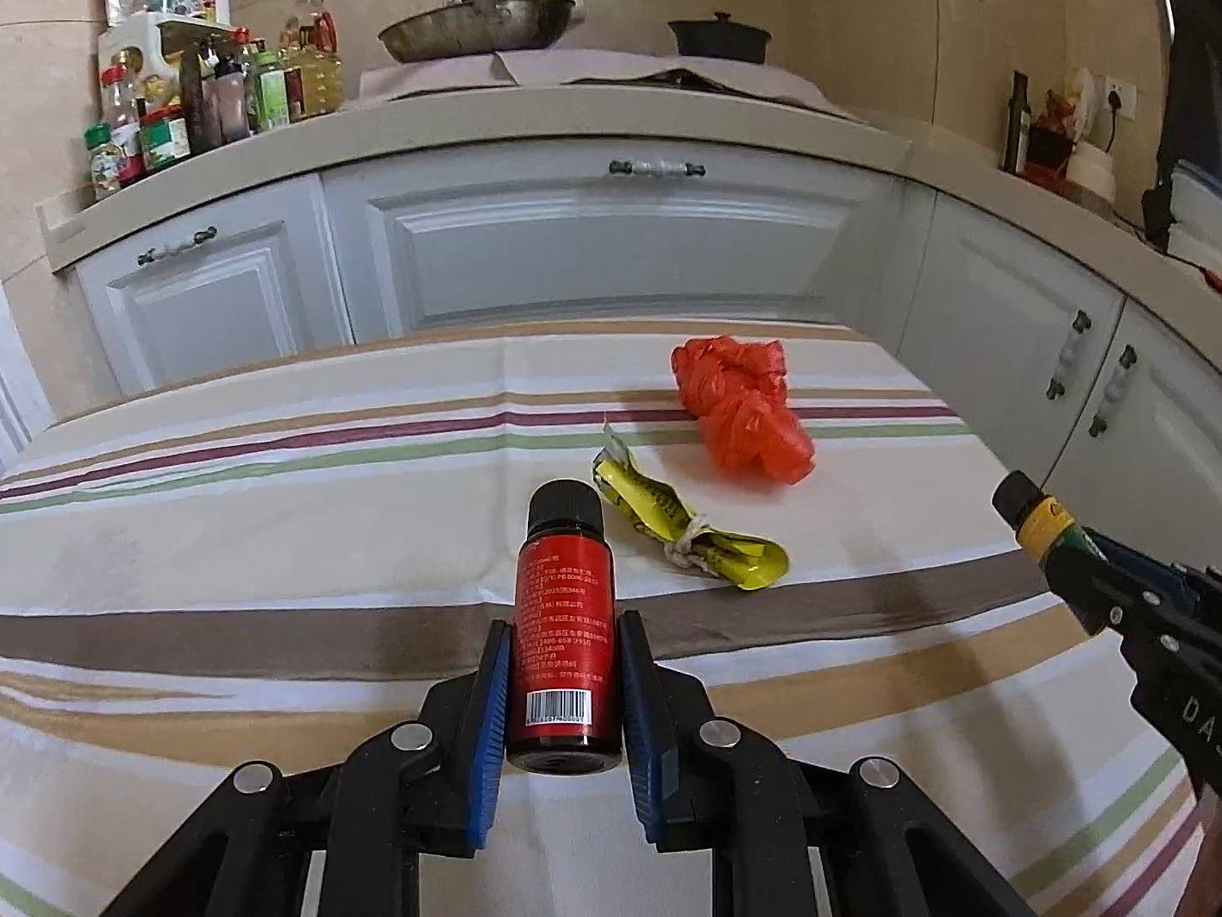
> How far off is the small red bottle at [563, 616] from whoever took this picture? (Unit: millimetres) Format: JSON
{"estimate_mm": 108}
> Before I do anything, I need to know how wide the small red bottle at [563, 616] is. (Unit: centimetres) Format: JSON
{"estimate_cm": 2.2}
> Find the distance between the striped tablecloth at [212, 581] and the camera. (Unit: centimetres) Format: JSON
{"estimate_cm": 19.2}
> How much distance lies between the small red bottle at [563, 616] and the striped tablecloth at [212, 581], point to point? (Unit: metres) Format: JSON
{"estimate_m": 0.175}
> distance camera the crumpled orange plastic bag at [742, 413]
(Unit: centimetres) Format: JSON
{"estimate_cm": 21.8}
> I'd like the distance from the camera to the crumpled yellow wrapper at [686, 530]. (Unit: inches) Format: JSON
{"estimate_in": 7.5}
